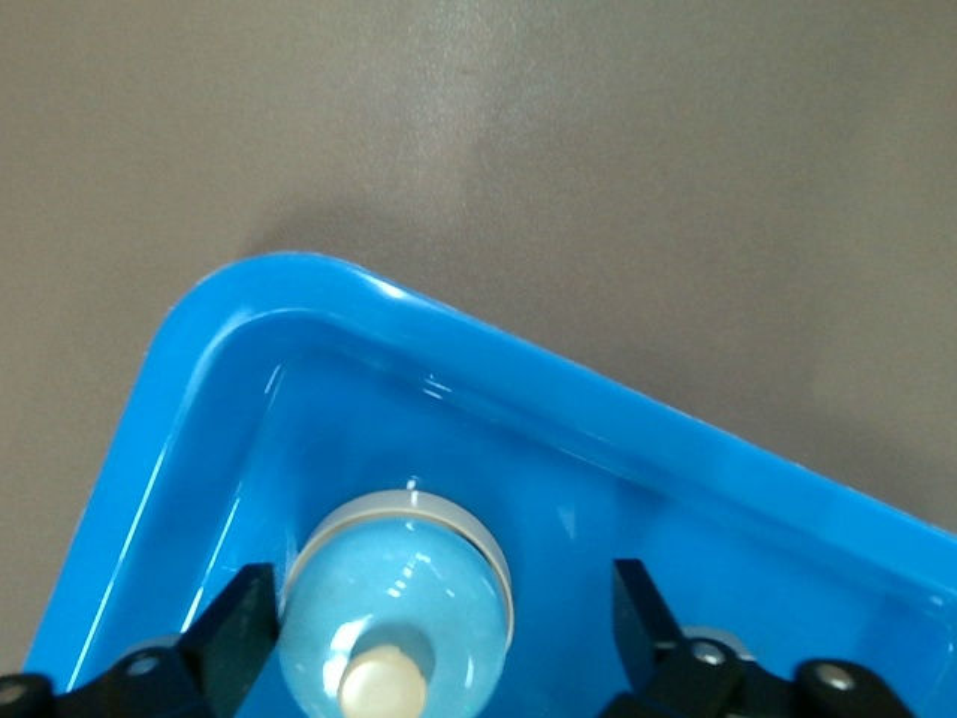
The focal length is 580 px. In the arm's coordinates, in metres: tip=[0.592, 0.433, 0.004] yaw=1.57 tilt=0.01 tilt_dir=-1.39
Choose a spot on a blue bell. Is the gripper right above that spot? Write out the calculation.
Blue bell: at (401, 599)
Going straight down, the gripper lands at: (443, 572)
Error right in the picture ≈ -0.008 m
Error up in the picture ≈ 0.007 m, after correcting for the viewing angle (in raw pixels, the point is below the landing spot)
Picture right, in the arm's axes = (cos(yaw), sin(yaw)) = (cos(1.57), sin(1.57)) = (0.001, 1.000)
Picture up, in the arm's axes = (-sin(yaw), cos(yaw)) = (-1.000, 0.001)
Move = error right × picture right + error up × picture up = -0.008 × (0.001, 1.000) + 0.007 × (-1.000, 0.001) = (-0.007, -0.008) m
Goal = tip + move = (0.592, 0.433) + (-0.007, -0.008) = (0.585, 0.425) m
Distance to move = √((-0.007)² + (-0.008)²) = 0.011 m
Lined up (within 0.02 m)? 0.011 < 0.02, so yes
